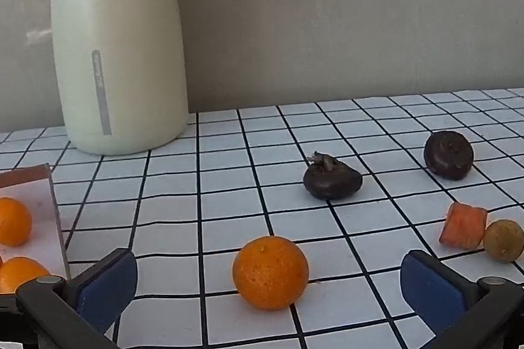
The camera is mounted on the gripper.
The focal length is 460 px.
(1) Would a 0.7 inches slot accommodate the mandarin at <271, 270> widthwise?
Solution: no
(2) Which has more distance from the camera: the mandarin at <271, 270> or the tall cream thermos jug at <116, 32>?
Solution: the tall cream thermos jug
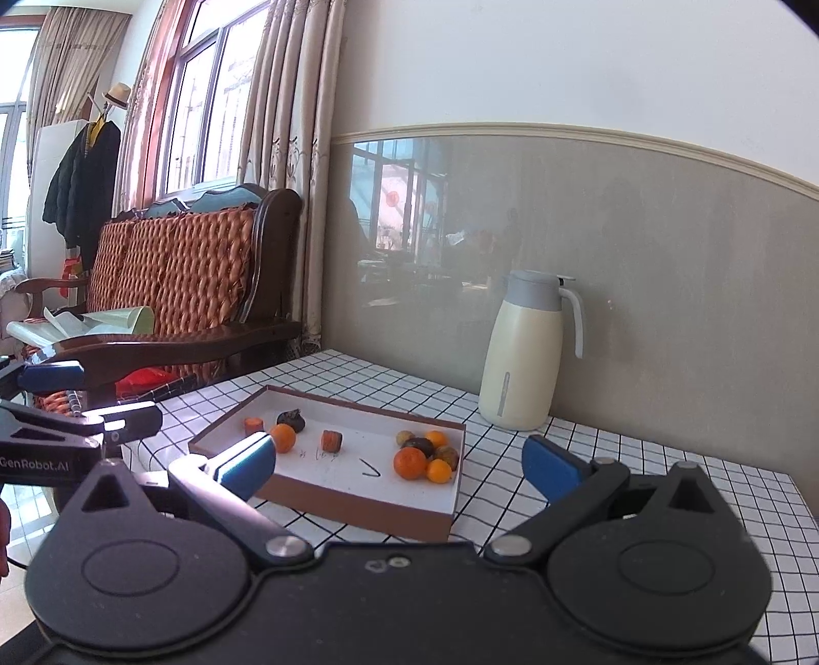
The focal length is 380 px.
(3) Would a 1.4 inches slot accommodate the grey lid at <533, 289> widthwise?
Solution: no
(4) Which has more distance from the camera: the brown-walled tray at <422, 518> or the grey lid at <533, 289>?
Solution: the grey lid
